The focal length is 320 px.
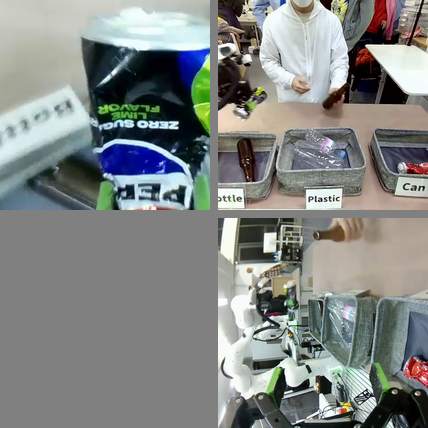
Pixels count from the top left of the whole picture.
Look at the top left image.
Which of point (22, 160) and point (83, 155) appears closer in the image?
point (22, 160)

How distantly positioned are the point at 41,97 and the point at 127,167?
0.719 ft

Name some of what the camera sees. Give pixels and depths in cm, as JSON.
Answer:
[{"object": "Bottle label", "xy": [26, 132], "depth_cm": 27.9}, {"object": "dark can", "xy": [151, 121], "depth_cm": 10.8}]

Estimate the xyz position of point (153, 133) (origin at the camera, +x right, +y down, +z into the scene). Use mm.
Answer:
(17, 10, 110)

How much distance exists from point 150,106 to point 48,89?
0.769 feet

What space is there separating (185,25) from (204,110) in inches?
1.18

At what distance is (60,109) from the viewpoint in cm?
29.3

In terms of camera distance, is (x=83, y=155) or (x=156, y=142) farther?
(x=83, y=155)

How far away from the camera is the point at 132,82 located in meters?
0.104

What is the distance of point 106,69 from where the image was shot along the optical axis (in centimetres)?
10.5

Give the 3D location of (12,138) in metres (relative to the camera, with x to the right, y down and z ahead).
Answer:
(-0.083, 0.029, 0.277)

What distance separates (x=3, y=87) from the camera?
31.4cm

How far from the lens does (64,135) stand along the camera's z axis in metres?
0.264

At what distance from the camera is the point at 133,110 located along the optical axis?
108 millimetres

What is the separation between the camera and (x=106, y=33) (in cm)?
10.6

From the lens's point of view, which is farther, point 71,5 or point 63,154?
point 71,5

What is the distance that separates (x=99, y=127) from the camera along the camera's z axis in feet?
0.379

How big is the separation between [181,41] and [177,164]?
0.149 feet
